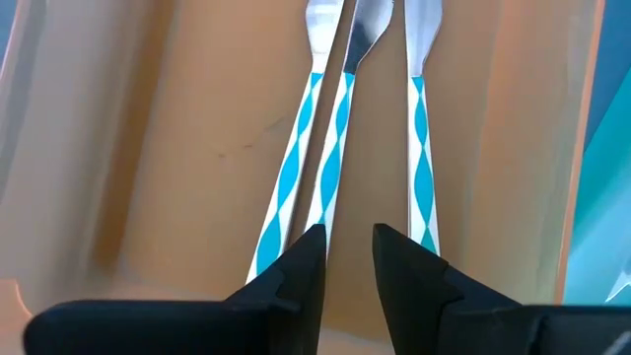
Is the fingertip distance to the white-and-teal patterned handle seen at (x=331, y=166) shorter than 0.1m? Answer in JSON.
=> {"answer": true}
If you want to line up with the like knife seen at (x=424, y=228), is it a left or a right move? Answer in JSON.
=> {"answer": "right"}
